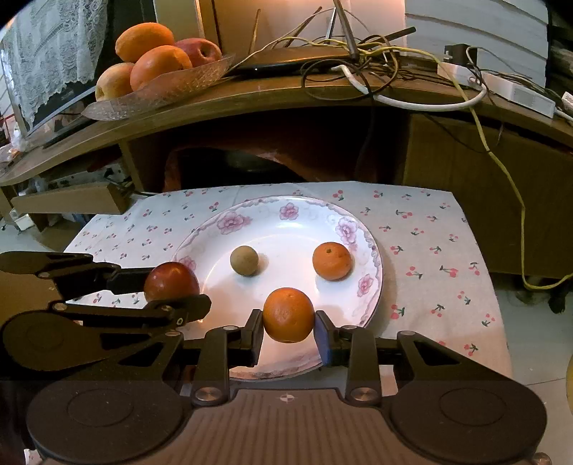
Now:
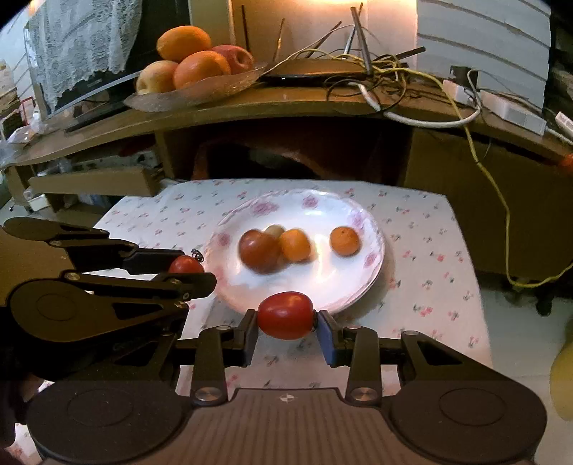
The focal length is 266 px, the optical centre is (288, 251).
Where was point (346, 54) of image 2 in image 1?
[328, 39]
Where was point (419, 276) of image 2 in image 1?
[428, 299]
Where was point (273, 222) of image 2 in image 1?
[245, 240]
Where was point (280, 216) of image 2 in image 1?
[254, 232]
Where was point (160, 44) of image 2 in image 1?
[118, 45]
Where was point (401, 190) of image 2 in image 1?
[400, 189]
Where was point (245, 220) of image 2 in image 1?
[212, 239]
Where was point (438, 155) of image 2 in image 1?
[442, 144]
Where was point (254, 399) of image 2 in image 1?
on the gripper
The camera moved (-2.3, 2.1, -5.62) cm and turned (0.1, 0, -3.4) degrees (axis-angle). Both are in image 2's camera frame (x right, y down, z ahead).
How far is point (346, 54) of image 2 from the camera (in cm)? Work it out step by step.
Match in image 1: (328, 39)
Lens distortion: too large to triangulate
Depth ≈ 42.4 cm
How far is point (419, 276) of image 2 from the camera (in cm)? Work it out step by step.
Match in image 1: (428, 299)
Lens distortion: too large to triangulate
Depth ≈ 25.2 cm
